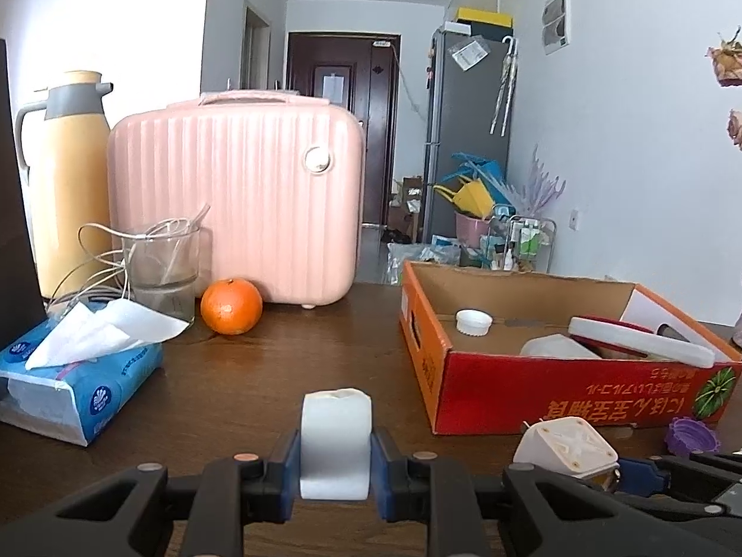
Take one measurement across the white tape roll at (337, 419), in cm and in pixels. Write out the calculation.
True size ≈ 3.8 cm
Edges: (335, 500), (336, 390)
Size in pixels = √((336 − 335)² + (500 − 390)²) = 110 px
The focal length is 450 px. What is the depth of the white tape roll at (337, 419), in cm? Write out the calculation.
Depth = focal length × true size ÷ size in pixels = 450 × 3.8 ÷ 110 = 15.5 cm
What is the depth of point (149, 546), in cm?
7.3
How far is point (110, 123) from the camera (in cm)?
240.1
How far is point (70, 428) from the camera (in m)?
0.266
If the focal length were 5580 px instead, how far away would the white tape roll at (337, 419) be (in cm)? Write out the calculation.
Depth = focal length × true size ÷ size in pixels = 5580 × 3.8 ÷ 110 = 192.8 cm
